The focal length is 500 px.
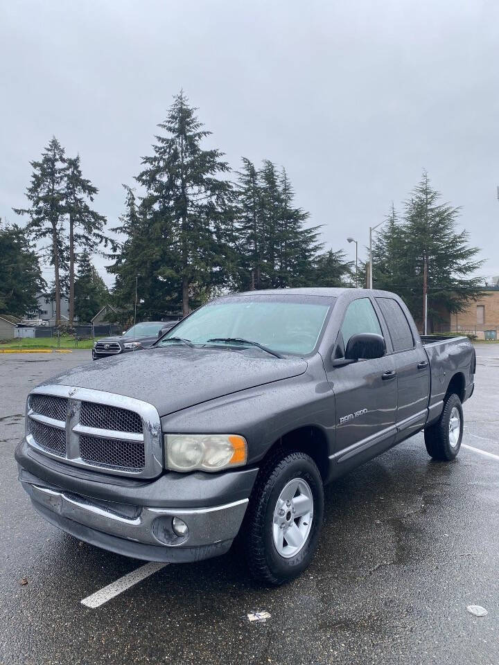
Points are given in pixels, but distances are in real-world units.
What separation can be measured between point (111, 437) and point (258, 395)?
830mm

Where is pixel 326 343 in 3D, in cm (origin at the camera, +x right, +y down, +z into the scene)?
(55, 8, 360)

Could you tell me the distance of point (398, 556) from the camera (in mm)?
3387

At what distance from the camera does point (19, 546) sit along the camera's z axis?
3498mm

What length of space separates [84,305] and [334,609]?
69438 mm

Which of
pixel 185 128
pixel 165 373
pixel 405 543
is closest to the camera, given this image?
pixel 165 373

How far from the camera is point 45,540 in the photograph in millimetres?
3592

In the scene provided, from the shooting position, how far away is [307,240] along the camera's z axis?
2067 inches

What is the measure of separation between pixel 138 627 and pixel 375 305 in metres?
3.17

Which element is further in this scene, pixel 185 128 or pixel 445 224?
pixel 445 224

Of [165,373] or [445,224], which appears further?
[445,224]

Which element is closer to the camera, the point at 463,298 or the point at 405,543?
the point at 405,543

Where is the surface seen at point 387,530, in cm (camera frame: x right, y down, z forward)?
(104, 149, 379)

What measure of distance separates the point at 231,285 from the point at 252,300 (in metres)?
41.5

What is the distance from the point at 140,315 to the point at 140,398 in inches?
1679

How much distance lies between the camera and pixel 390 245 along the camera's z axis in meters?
57.0

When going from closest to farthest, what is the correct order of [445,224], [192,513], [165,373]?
[192,513] → [165,373] → [445,224]

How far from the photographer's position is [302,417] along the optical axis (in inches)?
119

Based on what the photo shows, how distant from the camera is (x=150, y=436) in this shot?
8.45 ft

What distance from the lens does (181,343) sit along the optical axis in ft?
13.5

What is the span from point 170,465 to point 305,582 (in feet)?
3.97

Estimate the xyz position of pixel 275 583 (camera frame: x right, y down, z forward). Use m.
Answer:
(0.15, 1.45, 2.91)

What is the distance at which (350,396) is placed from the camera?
3.57 metres
